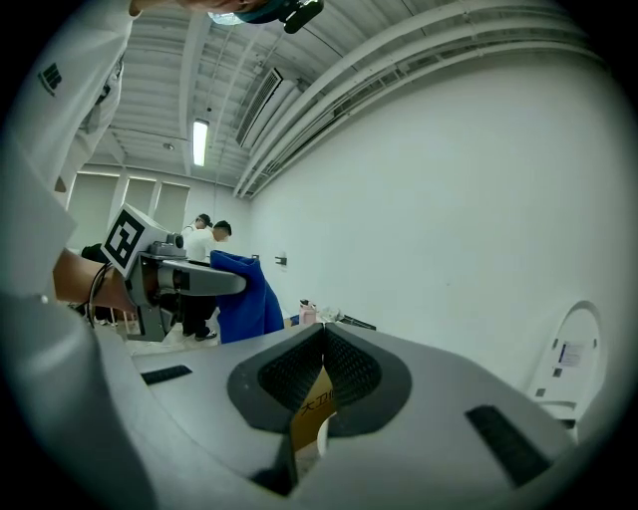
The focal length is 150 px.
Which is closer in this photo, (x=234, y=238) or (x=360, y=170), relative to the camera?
(x=360, y=170)

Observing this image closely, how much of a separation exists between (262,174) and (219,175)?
64.19 inches

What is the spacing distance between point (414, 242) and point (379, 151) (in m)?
0.78

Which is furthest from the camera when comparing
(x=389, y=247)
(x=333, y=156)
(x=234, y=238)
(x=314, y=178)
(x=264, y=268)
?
(x=234, y=238)

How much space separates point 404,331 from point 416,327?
0.267 feet

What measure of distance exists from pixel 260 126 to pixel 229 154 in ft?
4.84

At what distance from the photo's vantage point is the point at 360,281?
1078 mm

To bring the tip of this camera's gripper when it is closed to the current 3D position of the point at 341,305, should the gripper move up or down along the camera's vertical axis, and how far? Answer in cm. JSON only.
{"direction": "down", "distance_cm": 39.1}

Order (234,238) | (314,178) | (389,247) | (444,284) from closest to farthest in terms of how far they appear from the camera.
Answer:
(444,284), (389,247), (314,178), (234,238)

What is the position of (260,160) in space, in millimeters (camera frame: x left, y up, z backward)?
(1059, 1594, -2306)

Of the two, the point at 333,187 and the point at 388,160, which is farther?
the point at 333,187

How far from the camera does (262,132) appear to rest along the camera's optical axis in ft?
5.42

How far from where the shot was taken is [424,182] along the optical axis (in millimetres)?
771

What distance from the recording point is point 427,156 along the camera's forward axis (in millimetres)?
745

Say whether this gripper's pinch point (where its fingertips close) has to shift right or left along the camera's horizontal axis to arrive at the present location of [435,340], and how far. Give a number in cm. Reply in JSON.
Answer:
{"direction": "right", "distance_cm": 62.1}

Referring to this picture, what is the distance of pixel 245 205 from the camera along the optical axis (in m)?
3.90

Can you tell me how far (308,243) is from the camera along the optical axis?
64.53 inches

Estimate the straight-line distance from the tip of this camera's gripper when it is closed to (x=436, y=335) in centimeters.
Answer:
90.3

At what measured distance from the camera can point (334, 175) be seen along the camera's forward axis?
4.634 ft

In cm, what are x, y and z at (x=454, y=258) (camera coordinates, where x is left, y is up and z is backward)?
(-68.8, -3.7, -62.8)

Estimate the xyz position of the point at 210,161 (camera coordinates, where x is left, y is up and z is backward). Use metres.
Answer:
(2.485, 2.025, -2.645)

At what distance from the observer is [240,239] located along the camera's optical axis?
371.5 centimetres

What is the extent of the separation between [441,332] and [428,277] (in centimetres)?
30.7

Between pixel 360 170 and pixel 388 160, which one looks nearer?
pixel 388 160

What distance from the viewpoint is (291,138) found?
68.07 inches

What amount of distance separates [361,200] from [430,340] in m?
1.05

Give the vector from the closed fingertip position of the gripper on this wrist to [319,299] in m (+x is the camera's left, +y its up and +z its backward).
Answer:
(0.007, -0.410, -1.303)
